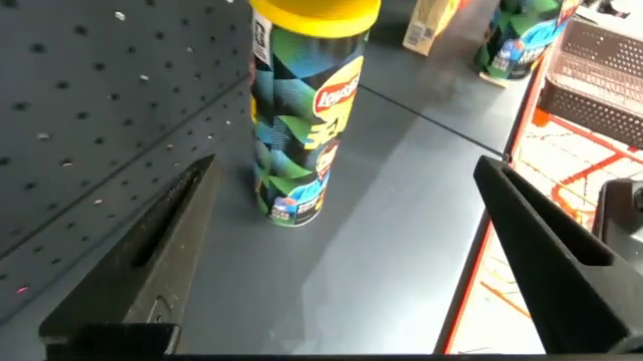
Input: Determine whether pixel x=200, y=341 or pixel x=35, y=28 is closer to the camera. Tell me briefly.
Output: Pixel x=35, y=28, it seems.
Input: How far off is pixel x=87, y=215 from whoever took this picture? Tell me briefly.
Output: Estimated at 10.3 inches.
Input: Which sits further from the lens, pixel x=266, y=123 or pixel x=356, y=207? Tell me briefly.
Output: Pixel x=356, y=207 is more distant.
Input: Give me the direct distance from pixel x=356, y=207 to pixel x=266, y=123. Tell me briefly.
Output: The distance is about 5.5 inches.
Input: Guess how far pixel x=9, y=318 is from the lens. Tell me briefly.
Output: Approximately 9.3 inches.
Input: Is pixel x=152, y=32 more distant from the camera than 20 inches? Reply YES or NO.
Output: NO
Input: distance from pixel x=87, y=215 to pixel x=35, y=28? Tell me briefly.
Output: About 5.6 inches.
Input: Distance, pixel x=152, y=32 to pixel x=200, y=341? Tell me briefly.
Output: Looks like 8.9 inches.
